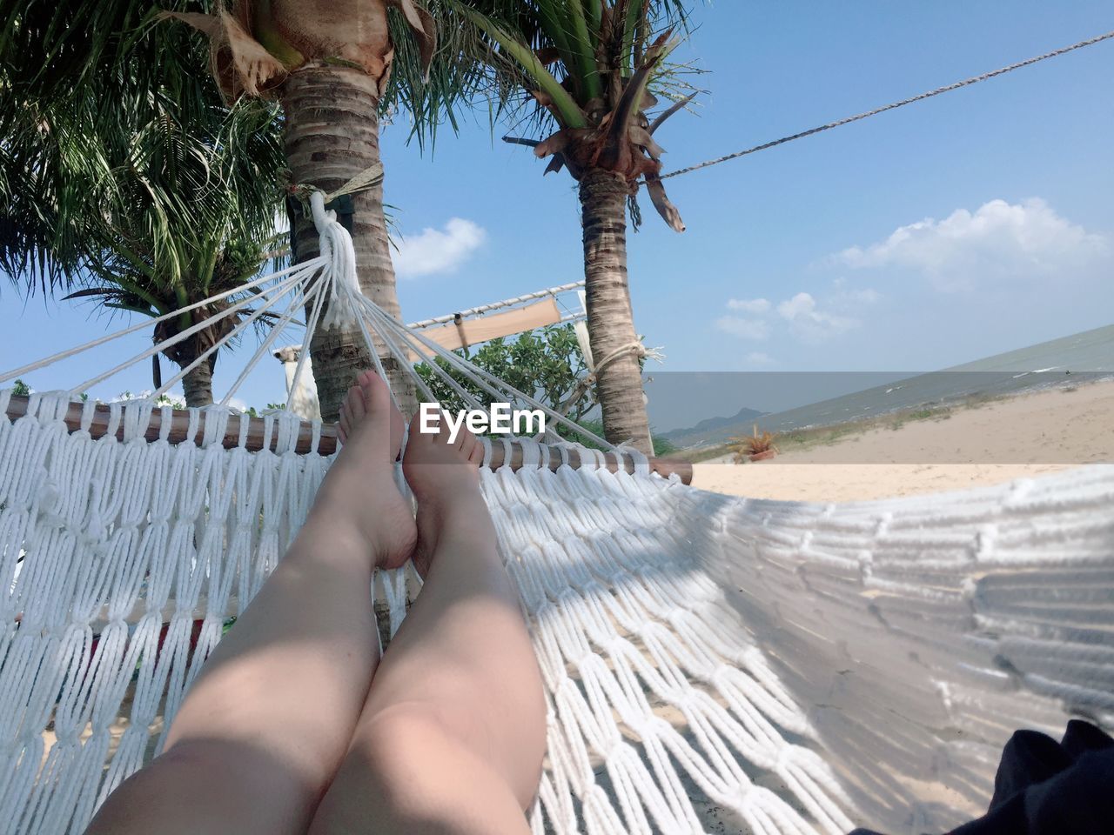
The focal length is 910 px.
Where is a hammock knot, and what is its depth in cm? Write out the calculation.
Position in the image: (335, 266)
Opposite edges: (320, 191), (346, 327)
Size in the image = √((346 − 320)² + (327 − 191)²) = 138 px
True size ≈ 24.0 cm
Depth = focal length × true size ÷ size in the image = 910 × 24.0 ÷ 138 = 158.3 cm
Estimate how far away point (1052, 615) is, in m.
0.829
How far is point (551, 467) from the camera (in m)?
1.449
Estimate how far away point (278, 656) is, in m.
0.929
